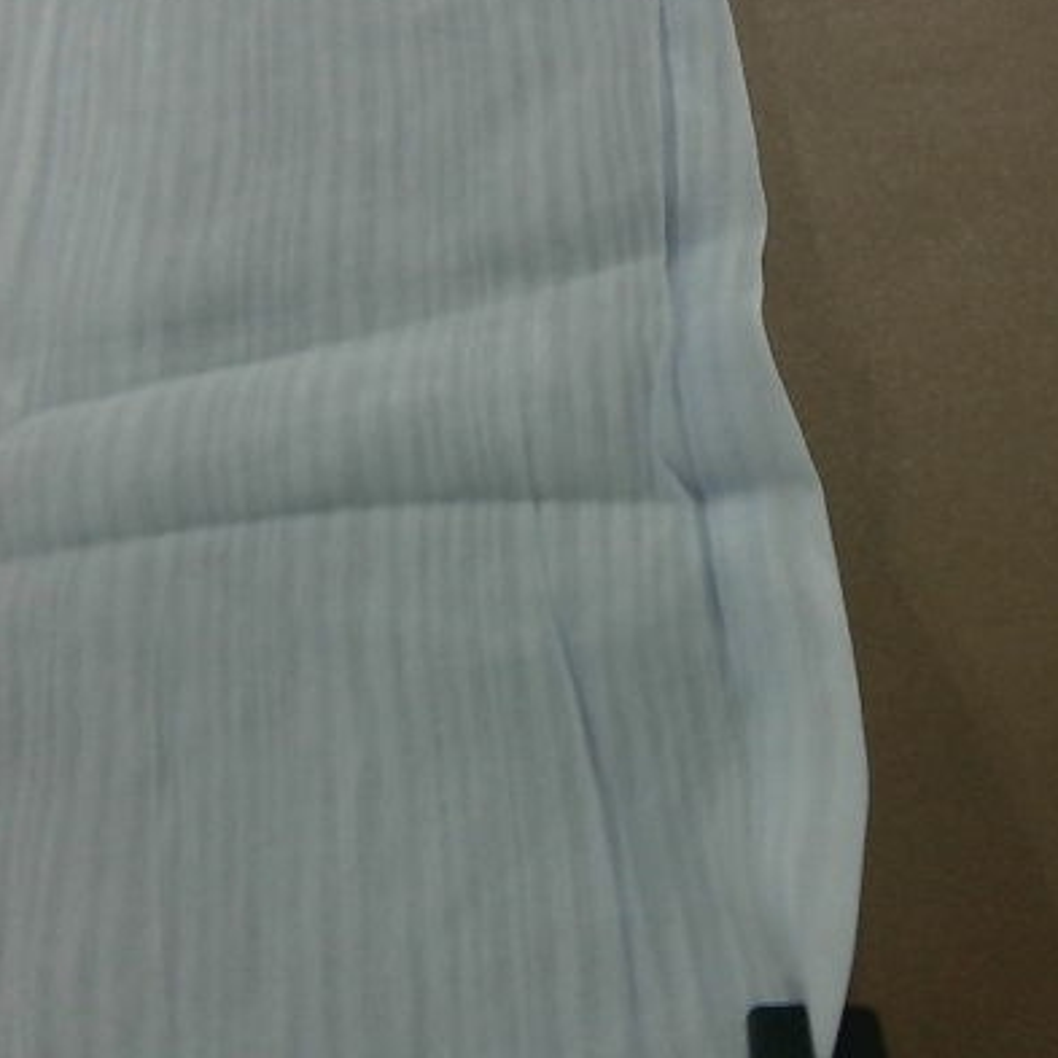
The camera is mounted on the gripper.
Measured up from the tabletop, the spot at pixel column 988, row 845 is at 0.0 inches.
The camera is 7.0 inches above the tabletop.
